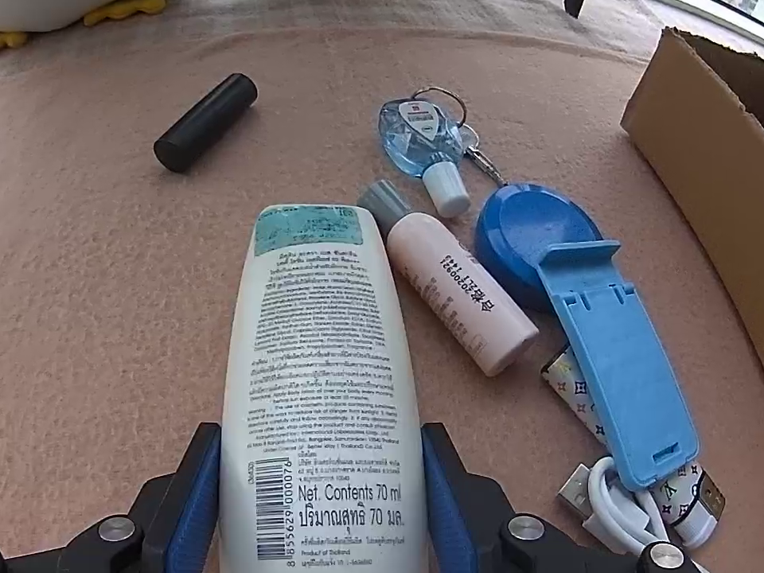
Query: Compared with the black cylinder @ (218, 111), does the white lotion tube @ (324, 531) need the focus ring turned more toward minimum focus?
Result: yes
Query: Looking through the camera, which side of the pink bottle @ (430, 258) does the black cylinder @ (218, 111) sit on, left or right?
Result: left
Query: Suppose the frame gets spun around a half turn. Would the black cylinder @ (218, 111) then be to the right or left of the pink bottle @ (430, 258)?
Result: right
